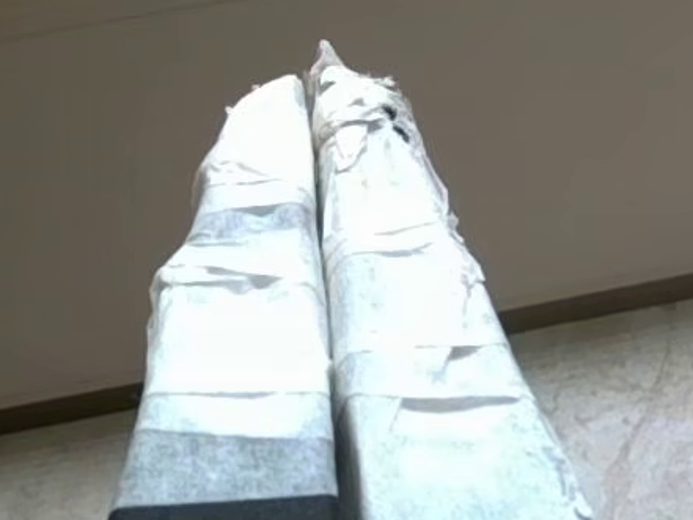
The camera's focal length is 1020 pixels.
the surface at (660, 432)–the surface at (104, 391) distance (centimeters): 43.4
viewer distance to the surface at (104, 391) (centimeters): 80.3
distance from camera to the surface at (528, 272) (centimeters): 81.1
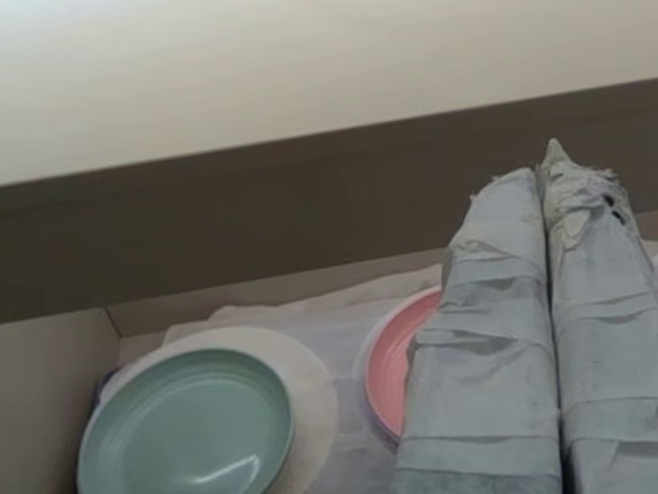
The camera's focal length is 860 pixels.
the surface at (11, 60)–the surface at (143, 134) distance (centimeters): 13.4
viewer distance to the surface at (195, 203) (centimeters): 44.4
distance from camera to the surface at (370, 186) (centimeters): 44.0
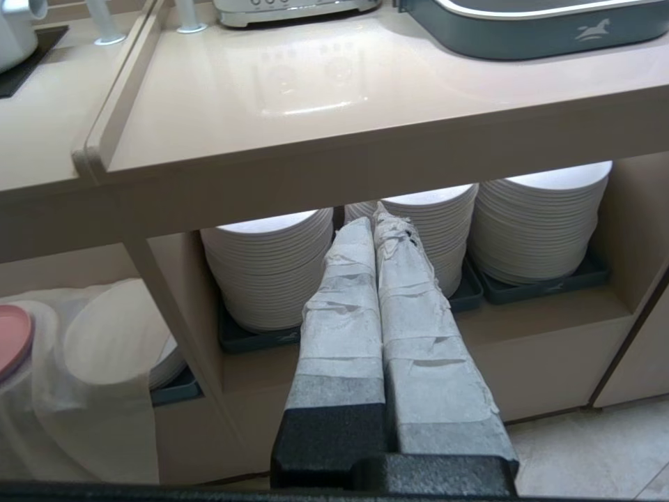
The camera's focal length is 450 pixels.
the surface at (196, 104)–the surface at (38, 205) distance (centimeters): 22.4
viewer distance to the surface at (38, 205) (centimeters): 48.5
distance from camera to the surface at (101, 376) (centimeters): 77.8
